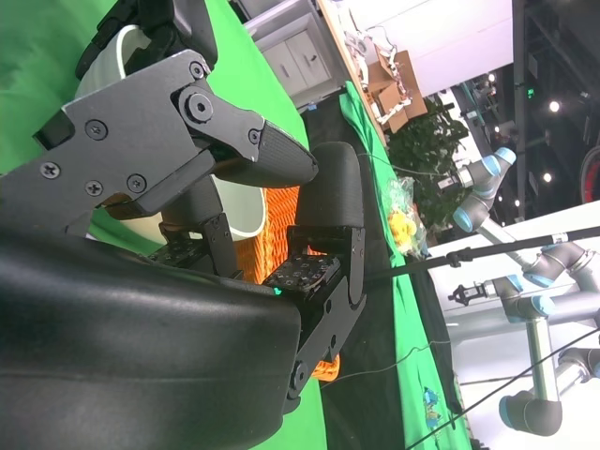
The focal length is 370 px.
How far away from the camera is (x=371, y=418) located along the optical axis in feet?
2.728

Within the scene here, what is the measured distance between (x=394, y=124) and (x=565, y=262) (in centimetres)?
137.1

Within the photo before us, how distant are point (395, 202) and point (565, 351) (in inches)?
39.21

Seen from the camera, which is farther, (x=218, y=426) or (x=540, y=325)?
(x=540, y=325)

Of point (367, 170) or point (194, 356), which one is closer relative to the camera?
point (194, 356)

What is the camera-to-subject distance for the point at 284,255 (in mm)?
552

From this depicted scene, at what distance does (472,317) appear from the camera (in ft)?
5.195

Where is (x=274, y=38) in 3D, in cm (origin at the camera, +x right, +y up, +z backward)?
(-18.8, 114.0, -222.8)

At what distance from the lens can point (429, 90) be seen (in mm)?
2772

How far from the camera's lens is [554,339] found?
4.911 ft

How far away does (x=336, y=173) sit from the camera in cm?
14.5

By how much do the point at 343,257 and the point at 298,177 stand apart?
36mm

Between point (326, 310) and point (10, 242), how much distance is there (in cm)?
9.1

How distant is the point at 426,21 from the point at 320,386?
2384 millimetres

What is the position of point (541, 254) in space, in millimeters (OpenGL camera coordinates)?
(1045, -134, -1592)

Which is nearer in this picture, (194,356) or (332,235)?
(194,356)

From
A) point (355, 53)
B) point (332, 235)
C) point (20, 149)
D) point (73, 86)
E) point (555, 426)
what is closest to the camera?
point (332, 235)

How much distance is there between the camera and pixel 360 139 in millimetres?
1250

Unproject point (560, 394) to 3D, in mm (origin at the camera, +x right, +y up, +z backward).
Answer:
(869, -579, -1225)

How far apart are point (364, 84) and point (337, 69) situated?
0.680 ft

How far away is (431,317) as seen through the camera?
121.1cm

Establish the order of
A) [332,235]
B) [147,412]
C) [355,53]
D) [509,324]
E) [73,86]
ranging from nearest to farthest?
[147,412] < [332,235] < [73,86] < [509,324] < [355,53]

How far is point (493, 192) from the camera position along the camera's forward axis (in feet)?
4.666
